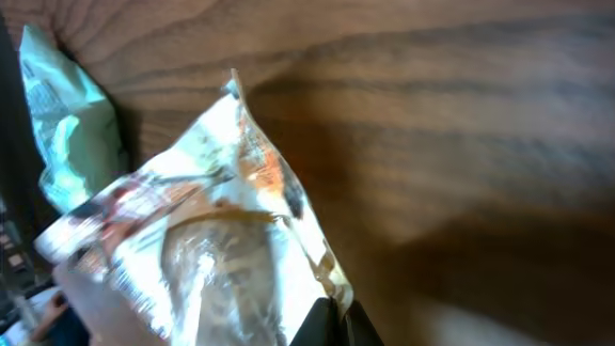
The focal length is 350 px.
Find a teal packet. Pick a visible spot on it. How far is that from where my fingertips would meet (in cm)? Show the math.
Where the fingertips would meet: at (337, 318), depth: about 9.5 cm
Teal packet: at (77, 138), depth: about 16.6 cm
Forward = object depth - fingertip depth = 16.6 - 9.5 = 7.1 cm
Right of the fingertips: about -12.6 cm
Down from the fingertips: about -6.0 cm
Total distance = sqrt(forward^2 + right^2 + down^2) = sqrt(7.1^2 + (-12.6)^2 + (-6.0)^2) = 15.7 cm
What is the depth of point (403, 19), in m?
0.08
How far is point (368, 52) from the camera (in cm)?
8.6
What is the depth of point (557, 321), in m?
0.08
